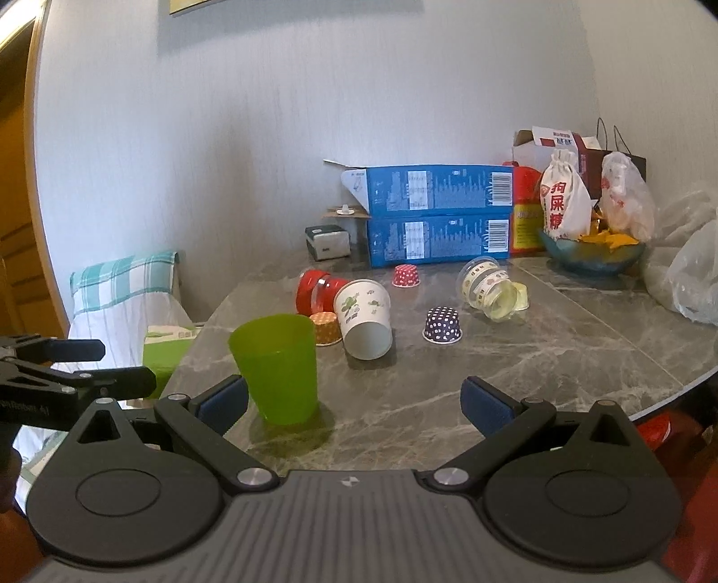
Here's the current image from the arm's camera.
(1) Pulled directly away from the camera, would the green plastic cup @ (285, 373) lead the way ahead of the white paper cup @ (362, 304)?
Solution: no
(2) Which side of the frame, left or right, holds the bowl @ (577, 256)?
Solution: right
